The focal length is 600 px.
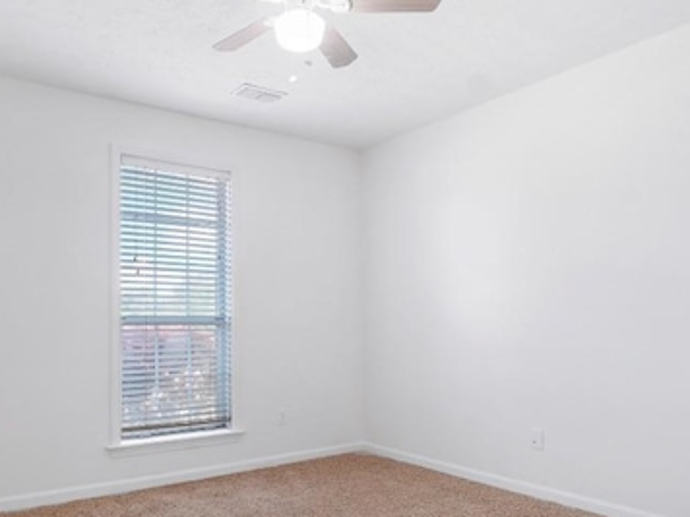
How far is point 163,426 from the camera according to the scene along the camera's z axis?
4.04 m

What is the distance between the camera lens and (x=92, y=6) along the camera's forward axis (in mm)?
2874

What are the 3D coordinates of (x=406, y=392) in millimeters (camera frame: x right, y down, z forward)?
(476, 1062, 4692)

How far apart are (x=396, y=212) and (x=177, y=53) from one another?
218 centimetres

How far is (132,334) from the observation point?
3.97 m

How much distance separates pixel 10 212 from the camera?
355 centimetres

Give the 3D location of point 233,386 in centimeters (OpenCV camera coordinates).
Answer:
(-83, 95, 435)

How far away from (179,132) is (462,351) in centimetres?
254

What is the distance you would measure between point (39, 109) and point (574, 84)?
323 cm

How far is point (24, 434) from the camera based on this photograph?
3442 mm

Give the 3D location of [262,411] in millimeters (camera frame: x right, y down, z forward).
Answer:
(-632, 1172, 4469)

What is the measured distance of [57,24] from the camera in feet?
9.91

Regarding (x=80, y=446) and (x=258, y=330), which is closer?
(x=80, y=446)

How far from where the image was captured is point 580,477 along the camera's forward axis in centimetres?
349

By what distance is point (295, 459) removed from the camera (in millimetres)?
4586

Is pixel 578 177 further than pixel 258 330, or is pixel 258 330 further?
pixel 258 330

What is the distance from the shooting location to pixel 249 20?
3058 millimetres

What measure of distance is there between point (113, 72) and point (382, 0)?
1.92 metres

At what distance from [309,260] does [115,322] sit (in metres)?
1.65

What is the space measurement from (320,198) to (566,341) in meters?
2.30

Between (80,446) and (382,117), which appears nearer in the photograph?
(80,446)
